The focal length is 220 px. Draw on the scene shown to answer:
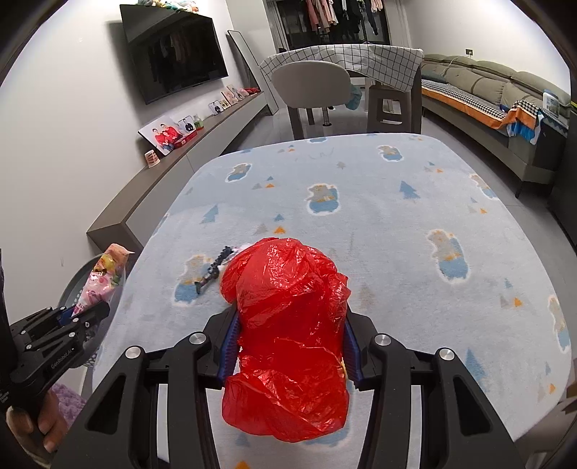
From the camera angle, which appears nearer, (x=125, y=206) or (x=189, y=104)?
(x=125, y=206)

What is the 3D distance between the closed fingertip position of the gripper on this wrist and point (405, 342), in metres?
0.135

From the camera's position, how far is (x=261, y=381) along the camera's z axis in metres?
0.079

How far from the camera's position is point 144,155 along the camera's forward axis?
3.344 feet

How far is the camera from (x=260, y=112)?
2.725m

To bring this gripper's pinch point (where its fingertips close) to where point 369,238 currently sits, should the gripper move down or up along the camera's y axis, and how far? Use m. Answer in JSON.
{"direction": "up", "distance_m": 0.047}

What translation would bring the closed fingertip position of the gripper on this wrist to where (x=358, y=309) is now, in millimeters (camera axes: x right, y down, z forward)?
(71, 30, 88)

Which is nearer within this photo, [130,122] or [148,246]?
[148,246]

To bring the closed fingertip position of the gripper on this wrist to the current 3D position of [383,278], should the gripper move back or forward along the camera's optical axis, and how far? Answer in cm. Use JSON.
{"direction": "forward", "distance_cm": 10.7}

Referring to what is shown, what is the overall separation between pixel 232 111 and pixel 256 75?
1552mm

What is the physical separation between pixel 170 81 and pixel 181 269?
1.533 metres

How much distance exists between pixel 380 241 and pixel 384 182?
14.8 centimetres

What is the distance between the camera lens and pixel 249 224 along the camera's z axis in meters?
0.349

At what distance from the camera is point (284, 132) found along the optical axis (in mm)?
2072

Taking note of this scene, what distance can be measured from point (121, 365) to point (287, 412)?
6.7cm

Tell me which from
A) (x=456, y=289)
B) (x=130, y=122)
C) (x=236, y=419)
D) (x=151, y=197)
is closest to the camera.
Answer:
(x=236, y=419)

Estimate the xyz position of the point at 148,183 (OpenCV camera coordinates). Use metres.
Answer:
(-0.618, -0.273, 0.796)

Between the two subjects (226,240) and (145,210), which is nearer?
(226,240)

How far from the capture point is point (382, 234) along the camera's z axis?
0.917ft

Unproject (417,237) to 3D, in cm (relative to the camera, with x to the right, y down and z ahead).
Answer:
(17.1, -1.1, 26.3)

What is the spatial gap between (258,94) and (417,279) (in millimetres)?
2810

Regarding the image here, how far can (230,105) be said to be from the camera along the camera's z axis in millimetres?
1849

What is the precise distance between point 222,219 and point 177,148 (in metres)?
1.042

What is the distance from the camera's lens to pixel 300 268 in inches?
4.17

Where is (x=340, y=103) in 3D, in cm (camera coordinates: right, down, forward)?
(23.0, -64.3, 83.3)

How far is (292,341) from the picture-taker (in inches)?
3.59

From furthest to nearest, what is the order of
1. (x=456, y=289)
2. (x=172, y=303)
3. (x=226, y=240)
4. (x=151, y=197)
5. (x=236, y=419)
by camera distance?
(x=151, y=197) > (x=226, y=240) > (x=172, y=303) > (x=456, y=289) > (x=236, y=419)
